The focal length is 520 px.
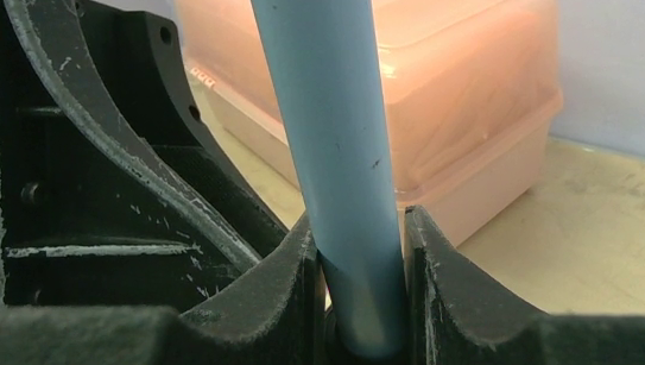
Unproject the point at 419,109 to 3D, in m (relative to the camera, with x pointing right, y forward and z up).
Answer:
(0.067, 0.350, 0.050)

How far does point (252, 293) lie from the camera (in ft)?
0.287

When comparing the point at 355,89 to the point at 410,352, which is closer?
the point at 355,89

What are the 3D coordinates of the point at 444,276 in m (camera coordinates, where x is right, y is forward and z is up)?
(0.022, 0.092, -0.017)

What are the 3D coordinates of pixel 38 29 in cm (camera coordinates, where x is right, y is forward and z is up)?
(-7.4, 14.1, 4.0)

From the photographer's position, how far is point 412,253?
0.111 m

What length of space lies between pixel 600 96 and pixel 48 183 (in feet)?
1.834

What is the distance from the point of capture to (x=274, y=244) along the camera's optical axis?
179 mm

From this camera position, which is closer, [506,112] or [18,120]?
[18,120]

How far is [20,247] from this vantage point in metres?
0.149

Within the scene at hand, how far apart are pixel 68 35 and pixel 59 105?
23 millimetres

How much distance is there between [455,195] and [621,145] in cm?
27.8

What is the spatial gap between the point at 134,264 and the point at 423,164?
0.256m

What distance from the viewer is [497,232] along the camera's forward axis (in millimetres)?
488

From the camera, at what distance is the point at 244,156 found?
2.164ft

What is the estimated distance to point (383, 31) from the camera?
15.33 inches

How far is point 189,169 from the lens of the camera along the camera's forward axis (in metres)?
0.183

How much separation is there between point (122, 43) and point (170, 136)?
0.037m

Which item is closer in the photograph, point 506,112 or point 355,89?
point 355,89

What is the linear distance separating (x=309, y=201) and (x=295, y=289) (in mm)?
20

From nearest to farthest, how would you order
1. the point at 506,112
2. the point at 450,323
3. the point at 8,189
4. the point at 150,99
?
the point at 450,323
the point at 8,189
the point at 150,99
the point at 506,112

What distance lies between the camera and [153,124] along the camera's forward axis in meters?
0.187

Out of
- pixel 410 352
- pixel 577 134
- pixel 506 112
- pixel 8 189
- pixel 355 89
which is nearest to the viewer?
pixel 355 89
